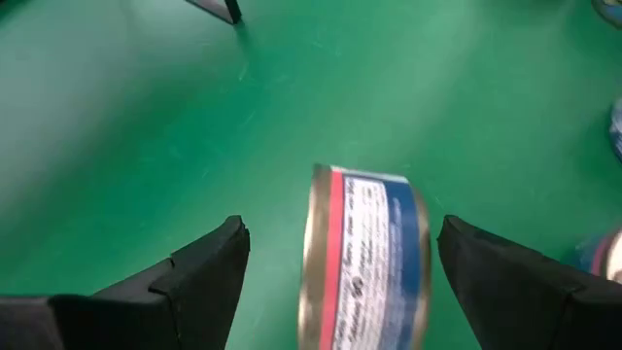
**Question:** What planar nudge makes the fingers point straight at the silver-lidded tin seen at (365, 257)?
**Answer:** Right: 8 millimetres; down: 7 millimetres

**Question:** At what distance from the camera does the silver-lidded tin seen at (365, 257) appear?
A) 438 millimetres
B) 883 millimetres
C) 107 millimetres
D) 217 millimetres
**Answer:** C

